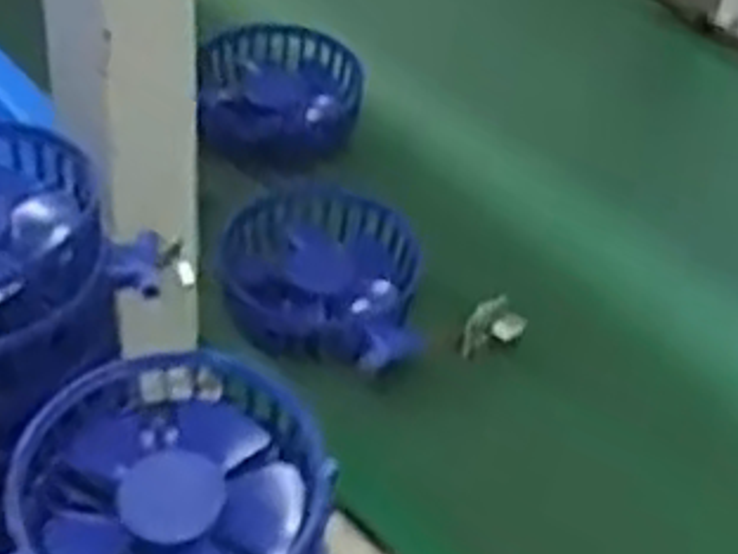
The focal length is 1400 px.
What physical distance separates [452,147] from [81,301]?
30.9 centimetres

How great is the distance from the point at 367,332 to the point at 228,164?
156 mm

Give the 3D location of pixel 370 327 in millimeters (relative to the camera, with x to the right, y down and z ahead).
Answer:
(0, 22, 598)

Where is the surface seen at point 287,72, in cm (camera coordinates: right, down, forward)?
(-4.3, -10.6, 72.6)

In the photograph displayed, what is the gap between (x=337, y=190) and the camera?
654mm

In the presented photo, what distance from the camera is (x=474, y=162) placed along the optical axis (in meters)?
0.72

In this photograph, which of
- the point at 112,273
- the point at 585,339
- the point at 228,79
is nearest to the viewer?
the point at 112,273

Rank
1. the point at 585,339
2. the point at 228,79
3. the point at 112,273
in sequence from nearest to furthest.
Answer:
the point at 112,273 → the point at 585,339 → the point at 228,79

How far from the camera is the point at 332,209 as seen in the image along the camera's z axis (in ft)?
2.11

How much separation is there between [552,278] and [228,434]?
0.27m

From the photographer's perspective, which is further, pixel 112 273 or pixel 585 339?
pixel 585 339

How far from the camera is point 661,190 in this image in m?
0.73

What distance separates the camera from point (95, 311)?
1.524ft

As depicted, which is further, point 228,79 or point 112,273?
point 228,79

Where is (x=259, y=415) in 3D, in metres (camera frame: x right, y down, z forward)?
(-0.034, 0.042, 0.429)

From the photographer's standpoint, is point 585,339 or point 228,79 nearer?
point 585,339

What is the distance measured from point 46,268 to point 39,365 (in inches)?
1.52

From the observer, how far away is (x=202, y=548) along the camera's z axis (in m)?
0.40

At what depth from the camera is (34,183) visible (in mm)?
470

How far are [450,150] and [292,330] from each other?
0.17 meters

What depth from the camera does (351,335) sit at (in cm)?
59.6

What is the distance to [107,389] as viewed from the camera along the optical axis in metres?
0.43

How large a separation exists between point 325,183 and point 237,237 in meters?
0.06
